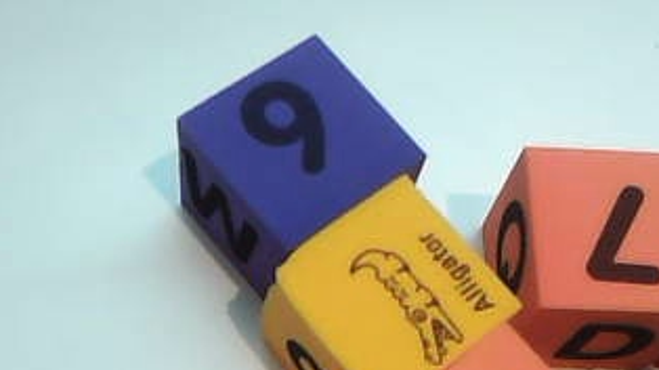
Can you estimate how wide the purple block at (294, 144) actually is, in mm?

65

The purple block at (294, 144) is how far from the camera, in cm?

26.3

